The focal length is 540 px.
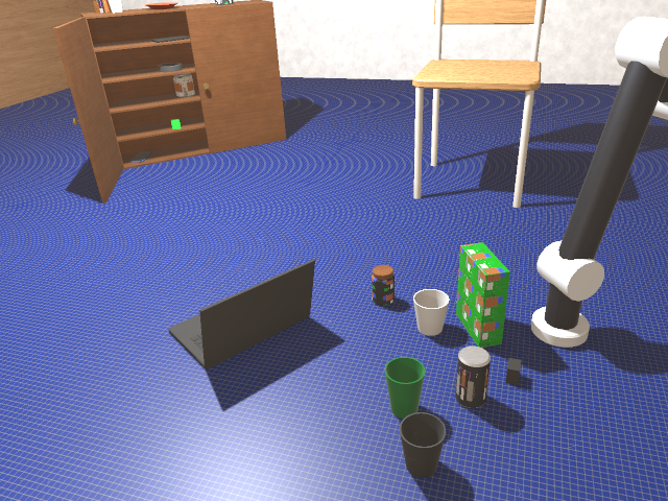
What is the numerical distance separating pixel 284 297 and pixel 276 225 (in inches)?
26.48

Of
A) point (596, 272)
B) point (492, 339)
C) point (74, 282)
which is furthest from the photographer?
point (74, 282)

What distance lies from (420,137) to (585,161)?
2.943 feet

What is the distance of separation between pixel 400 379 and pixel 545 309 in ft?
1.568

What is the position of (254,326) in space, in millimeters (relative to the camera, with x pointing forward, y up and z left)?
(1338, -186, 195)

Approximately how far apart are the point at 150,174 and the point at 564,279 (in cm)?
194.2

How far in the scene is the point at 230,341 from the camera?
4.297 feet

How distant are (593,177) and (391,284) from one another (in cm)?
57.1

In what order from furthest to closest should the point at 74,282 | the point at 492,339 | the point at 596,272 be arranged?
the point at 74,282 → the point at 492,339 → the point at 596,272

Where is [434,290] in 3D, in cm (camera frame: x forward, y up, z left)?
(139.4, -10.4, -26.1)

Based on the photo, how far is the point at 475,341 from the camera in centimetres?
133.8

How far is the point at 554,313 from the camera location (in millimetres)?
1304

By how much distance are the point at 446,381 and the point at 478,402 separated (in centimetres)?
10.5

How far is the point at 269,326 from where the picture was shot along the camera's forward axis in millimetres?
1381

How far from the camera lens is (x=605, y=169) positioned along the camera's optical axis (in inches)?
44.88

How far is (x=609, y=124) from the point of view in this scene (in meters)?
1.128

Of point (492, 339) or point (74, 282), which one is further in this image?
point (74, 282)

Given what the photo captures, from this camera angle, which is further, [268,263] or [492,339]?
[268,263]

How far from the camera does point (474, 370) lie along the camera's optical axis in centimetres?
109.6

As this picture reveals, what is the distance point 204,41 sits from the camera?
2.524 metres

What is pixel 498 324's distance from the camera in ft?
4.253

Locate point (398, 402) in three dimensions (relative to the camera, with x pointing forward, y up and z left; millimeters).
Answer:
(1114, -313, -133)
